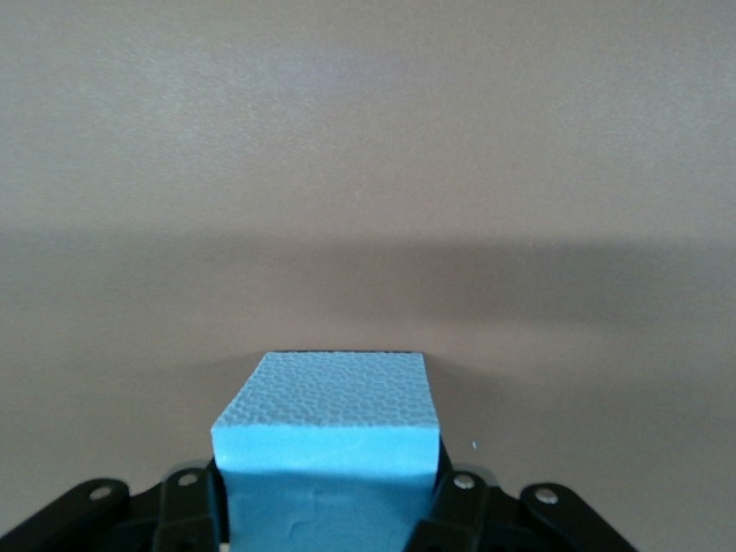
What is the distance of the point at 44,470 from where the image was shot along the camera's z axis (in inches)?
7.41

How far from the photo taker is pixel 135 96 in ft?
0.508

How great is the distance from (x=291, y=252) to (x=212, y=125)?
52mm

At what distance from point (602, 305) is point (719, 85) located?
0.081 meters

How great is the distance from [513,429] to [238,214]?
0.133 m

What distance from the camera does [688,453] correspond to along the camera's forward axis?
172 millimetres

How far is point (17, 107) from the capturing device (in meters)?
0.158

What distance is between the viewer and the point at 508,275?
0.161 m

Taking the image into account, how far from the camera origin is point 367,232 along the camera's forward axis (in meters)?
0.161

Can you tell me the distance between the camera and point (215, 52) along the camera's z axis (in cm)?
15.1

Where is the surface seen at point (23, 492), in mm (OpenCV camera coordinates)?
(-150, 93, 191)

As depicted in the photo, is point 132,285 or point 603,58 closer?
point 603,58

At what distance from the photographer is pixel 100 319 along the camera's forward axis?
6.80 inches

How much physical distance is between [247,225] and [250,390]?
0.194 feet

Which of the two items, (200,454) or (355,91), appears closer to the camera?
(355,91)

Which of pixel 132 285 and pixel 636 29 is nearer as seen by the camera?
pixel 636 29

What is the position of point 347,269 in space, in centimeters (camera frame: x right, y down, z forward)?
(-0.8, -0.3, 16.4)

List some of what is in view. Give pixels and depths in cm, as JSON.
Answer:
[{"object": "blue block", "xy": [328, 443], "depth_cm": 11.9}]
